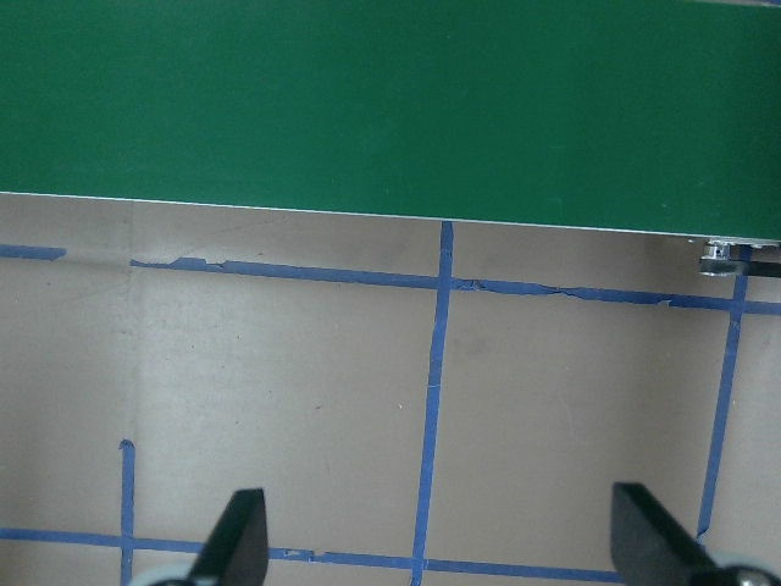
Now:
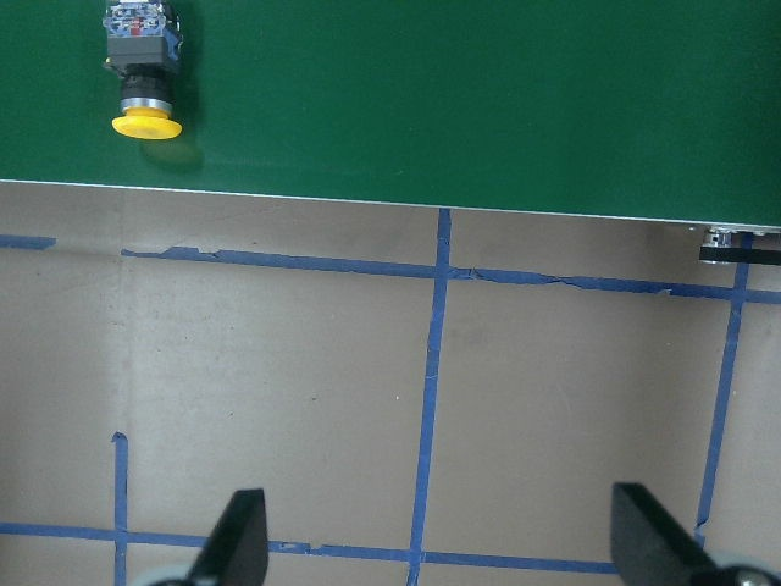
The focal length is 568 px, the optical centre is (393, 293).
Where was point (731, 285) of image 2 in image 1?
[730, 296]
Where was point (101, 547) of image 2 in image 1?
[108, 553]
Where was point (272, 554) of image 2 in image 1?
[276, 561]
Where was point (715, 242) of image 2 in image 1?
[714, 254]
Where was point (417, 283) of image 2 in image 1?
[421, 294]
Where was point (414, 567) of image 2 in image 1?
[416, 574]
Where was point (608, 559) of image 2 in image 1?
[610, 566]
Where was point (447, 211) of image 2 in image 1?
[449, 223]
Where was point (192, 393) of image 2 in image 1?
[198, 401]
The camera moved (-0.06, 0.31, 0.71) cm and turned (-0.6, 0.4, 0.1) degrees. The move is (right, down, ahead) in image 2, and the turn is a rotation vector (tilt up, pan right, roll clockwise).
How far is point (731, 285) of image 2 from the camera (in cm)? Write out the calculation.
In image 1: (730, 296)
Lens distortion: small
Without the rotation = (730, 296) rotated by (0.6, -0.4, -0.1) degrees = (725, 289)
Parallax in x = 725 - 731 = -6 px, too small to triangulate
Depth by eye ~ 44.8 cm
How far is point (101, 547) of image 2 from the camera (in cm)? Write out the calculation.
In image 1: (108, 553)
Lens distortion: small
Without the rotation = (108, 553) rotated by (0.6, -0.4, -0.1) degrees = (105, 547)
Parallax in x = 105 - 101 = 4 px, too small to triangulate
Depth by eye ~ 47.1 cm
